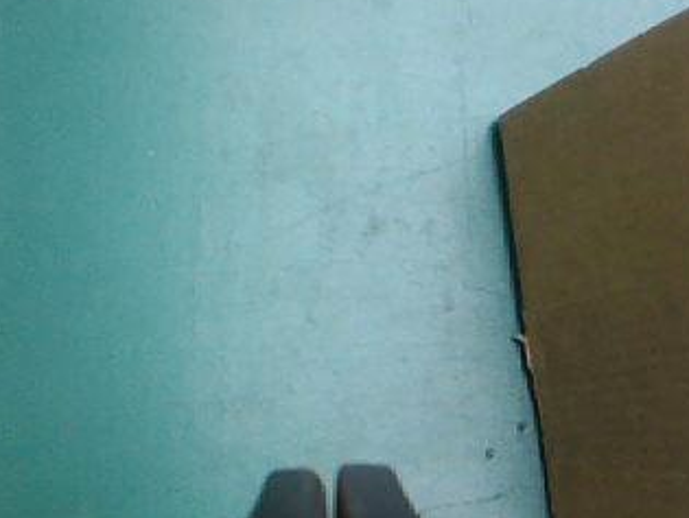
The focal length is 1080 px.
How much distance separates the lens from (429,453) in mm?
334

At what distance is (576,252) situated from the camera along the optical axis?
323 millimetres

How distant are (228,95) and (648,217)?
0.136m

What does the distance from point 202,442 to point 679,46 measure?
17.3cm

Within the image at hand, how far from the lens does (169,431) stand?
0.320m

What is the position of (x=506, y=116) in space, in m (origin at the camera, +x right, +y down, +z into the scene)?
(0.053, -0.047, 0.356)

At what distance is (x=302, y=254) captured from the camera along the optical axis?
0.340 m

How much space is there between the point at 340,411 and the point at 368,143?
88mm

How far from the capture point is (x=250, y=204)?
339mm

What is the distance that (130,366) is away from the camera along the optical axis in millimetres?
322

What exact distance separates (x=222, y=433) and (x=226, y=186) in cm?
7.7

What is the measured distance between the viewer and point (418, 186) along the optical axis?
0.352 meters

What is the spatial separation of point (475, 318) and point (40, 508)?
0.144 meters

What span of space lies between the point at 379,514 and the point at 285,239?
24.0cm

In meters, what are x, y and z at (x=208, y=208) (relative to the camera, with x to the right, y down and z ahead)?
(-0.042, -0.016, 0.336)

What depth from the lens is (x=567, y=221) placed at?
1.069ft

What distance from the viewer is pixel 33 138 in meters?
0.332

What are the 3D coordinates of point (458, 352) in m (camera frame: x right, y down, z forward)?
(0.036, 0.030, 0.343)
